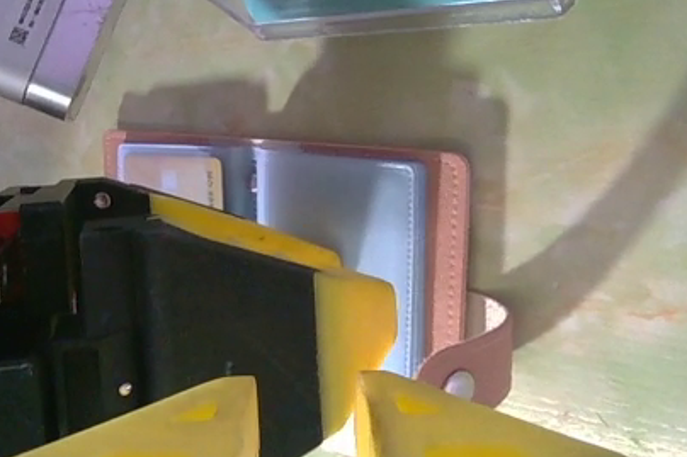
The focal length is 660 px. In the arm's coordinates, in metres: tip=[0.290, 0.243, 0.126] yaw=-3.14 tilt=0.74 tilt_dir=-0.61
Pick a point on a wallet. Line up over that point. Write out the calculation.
Wallet: at (388, 209)
Where the gripper would land: (548, 261)
Offset right in the picture ≈ -0.043 m
Offset up in the picture ≈ 0.013 m
Picture right, in the arm's axes = (cos(yaw), sin(yaw)) = (cos(-3.14), sin(-3.14)) = (-1.000, -0.002)
Picture up, in the arm's axes = (-sin(yaw), cos(yaw)) = (0.002, -1.000)
Move = offset right × picture right + offset up × picture up = -0.043 × (-1.000, -0.002) + 0.013 × (0.002, -1.000) = (0.043, -0.013) m
New position = tip + move = (0.290, 0.243) + (0.043, -0.013) = (0.333, 0.230) m
Length of the move = √(0.043² + (-0.013)²) = 0.045 m
Lined up to begin with (within 0.02 m)? 0.045 ≥ 0.02, so no
